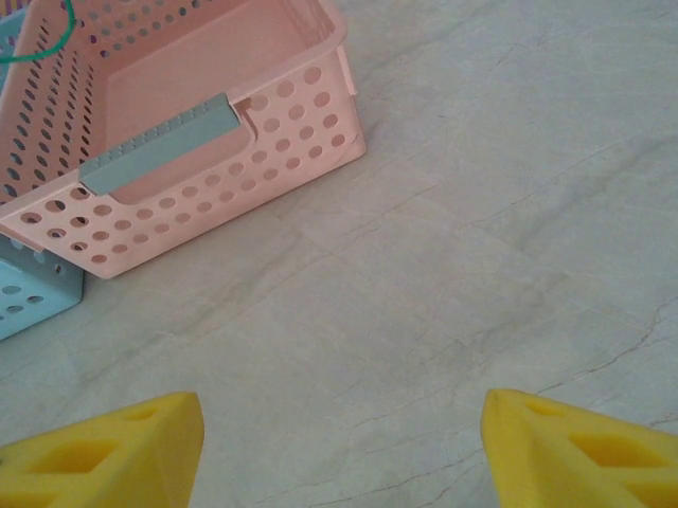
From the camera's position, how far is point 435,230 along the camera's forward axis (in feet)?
0.71

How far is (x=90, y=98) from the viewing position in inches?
14.52

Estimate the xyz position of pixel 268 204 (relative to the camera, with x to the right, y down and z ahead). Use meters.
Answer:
(-0.042, -0.032, 0.265)

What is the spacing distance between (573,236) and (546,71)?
118 mm

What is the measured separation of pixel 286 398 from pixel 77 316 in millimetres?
163

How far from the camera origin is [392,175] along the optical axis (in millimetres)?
246

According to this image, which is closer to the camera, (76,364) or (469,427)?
(469,427)

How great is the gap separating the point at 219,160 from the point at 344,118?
0.07m

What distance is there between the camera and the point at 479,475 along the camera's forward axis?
15.8cm

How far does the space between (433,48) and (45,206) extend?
261 millimetres

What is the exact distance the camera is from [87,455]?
7.2cm

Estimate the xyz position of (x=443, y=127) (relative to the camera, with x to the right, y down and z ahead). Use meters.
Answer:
(0.066, -0.078, 0.252)

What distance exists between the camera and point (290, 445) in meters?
0.19

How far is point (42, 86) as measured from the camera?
0.31m

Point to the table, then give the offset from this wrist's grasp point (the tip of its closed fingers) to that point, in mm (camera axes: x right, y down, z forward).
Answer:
(477,212), offset (73, -58, 123)

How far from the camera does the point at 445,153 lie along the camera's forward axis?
242mm

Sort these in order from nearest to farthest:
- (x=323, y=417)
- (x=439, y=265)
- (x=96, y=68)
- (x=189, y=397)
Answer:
1. (x=189, y=397)
2. (x=323, y=417)
3. (x=439, y=265)
4. (x=96, y=68)

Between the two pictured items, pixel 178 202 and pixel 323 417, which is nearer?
pixel 323 417
